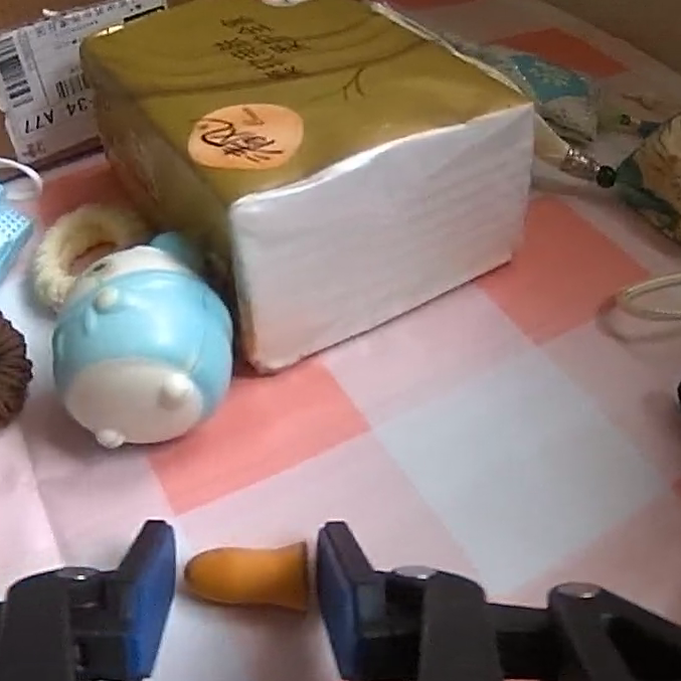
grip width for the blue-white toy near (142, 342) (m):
0.046
